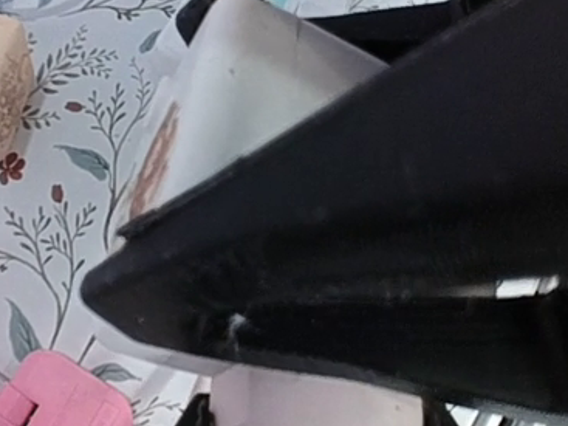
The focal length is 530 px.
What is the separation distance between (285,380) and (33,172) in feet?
0.715

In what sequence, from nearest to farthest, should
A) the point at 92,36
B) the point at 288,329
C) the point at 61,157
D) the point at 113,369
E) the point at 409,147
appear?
the point at 409,147 < the point at 288,329 < the point at 113,369 < the point at 61,157 < the point at 92,36

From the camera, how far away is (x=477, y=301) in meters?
0.066

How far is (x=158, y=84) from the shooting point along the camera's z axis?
0.282 m

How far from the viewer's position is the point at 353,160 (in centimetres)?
3.7

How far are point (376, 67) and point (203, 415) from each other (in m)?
0.069

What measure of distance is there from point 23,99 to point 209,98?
8.54 inches

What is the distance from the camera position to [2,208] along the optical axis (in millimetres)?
239

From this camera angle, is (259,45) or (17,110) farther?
(17,110)

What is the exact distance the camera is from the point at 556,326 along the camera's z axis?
0.061 metres

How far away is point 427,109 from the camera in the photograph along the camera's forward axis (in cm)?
3.3

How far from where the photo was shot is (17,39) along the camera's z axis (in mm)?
214

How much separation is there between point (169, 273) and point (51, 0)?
0.959 ft

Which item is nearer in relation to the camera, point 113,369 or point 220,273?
point 220,273

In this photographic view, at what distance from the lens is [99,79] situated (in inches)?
10.76

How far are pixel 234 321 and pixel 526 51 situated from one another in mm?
47

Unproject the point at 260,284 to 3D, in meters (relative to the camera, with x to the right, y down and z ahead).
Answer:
(-0.002, 0.006, 0.047)

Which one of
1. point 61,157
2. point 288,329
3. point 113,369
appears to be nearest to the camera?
point 288,329

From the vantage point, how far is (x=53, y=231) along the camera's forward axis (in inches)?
9.59

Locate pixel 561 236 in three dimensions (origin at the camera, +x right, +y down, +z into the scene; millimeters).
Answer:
(16, 2, 28)

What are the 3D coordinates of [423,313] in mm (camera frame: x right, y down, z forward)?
(18, 13, 66)
